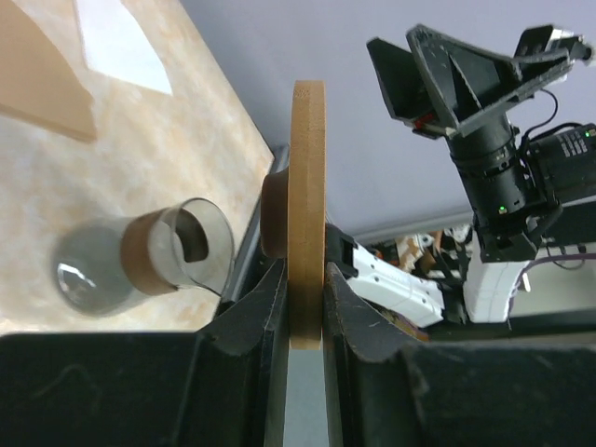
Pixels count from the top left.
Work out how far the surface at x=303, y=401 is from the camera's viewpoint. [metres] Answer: 0.607 m
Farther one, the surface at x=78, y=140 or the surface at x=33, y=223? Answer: the surface at x=78, y=140
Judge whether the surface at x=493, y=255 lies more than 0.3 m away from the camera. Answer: yes
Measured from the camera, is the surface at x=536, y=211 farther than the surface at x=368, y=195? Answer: no
